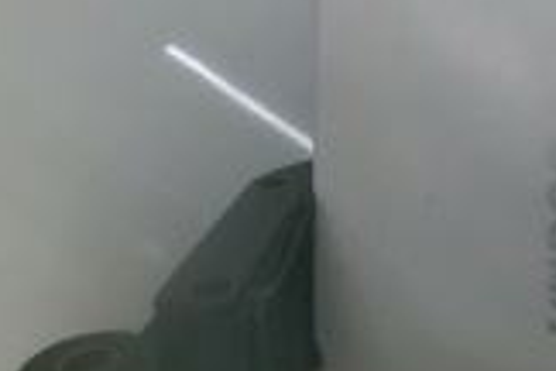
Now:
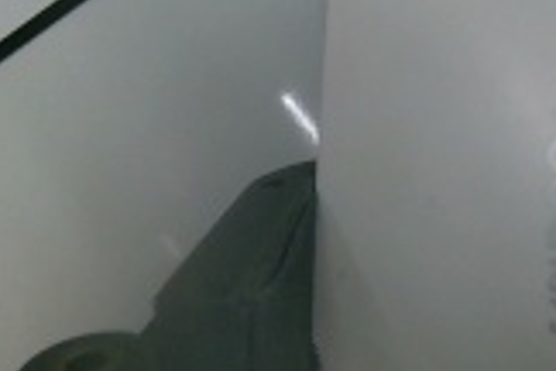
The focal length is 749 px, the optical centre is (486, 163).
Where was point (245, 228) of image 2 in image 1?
on the gripper
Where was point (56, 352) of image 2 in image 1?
on the gripper
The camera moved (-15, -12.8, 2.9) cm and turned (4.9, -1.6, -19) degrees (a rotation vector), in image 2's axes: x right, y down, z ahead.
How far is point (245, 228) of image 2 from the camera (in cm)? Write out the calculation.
Match in image 1: it moves with the camera, so can't triangulate
Depth ≈ 8.2 cm
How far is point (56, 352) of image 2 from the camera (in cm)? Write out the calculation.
Match in image 1: it moves with the camera, so can't triangulate
Depth ≈ 6.5 cm
